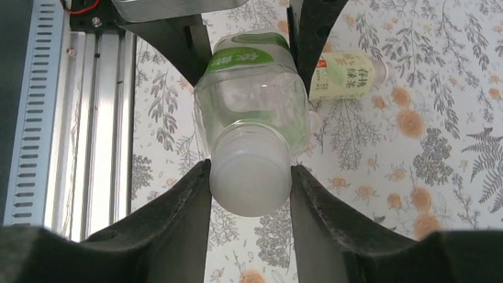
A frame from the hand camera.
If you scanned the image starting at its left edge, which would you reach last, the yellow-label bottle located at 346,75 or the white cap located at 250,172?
The yellow-label bottle.
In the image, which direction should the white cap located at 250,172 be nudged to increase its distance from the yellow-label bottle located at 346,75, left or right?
Left.
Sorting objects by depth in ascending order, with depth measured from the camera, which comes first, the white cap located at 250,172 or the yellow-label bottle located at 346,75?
The white cap.
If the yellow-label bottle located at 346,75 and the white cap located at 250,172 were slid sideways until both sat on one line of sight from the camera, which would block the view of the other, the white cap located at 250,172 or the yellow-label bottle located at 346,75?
The white cap.
